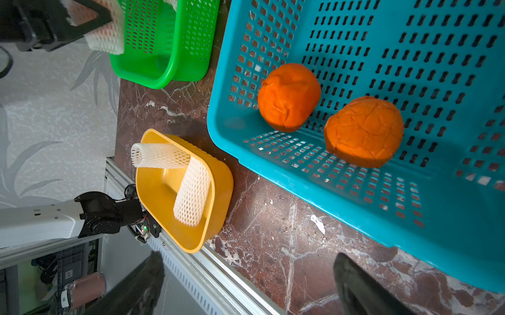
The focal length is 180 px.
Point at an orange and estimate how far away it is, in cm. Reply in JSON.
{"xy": [290, 92], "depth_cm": 18.9}
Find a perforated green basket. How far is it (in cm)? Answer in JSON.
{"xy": [151, 26], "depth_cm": 42.7}
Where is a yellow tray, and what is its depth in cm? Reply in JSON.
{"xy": [158, 182], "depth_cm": 44.2}
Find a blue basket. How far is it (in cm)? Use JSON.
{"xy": [418, 54], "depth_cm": 18.3}
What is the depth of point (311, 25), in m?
0.236
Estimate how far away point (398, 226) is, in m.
0.118
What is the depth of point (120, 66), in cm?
39.3
